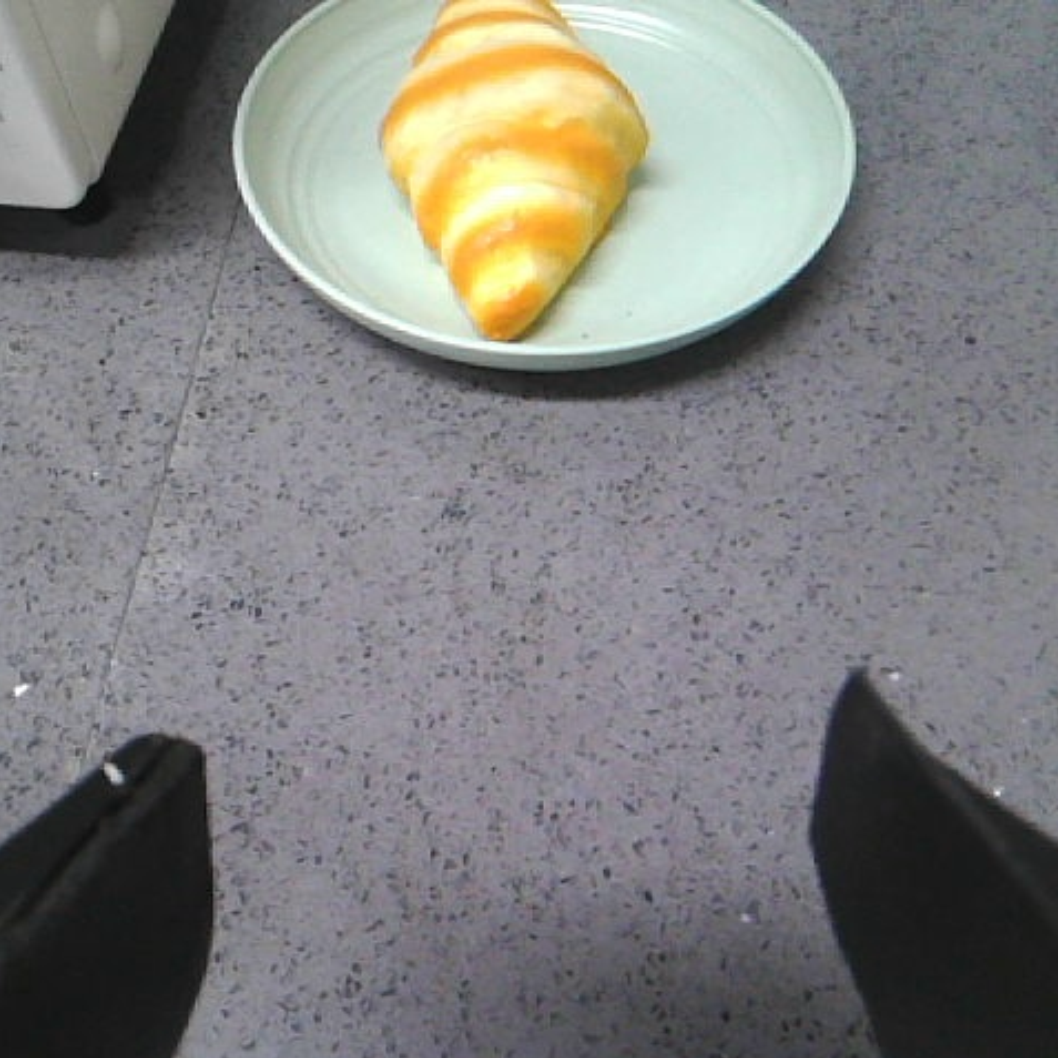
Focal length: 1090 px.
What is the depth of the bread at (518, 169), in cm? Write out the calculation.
Physical span ≈ 7.8 cm
Opposite edges: (404, 82), (603, 234)
Apparent span = √((603 − 404)² + (234 − 82)²) = 250 px
Distance from the camera = focal length × physical span ÷ apparent span = 1090 × 7.8 ÷ 250 = 34.0 cm
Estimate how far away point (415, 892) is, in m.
0.249
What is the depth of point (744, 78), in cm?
38.4
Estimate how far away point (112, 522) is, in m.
0.303
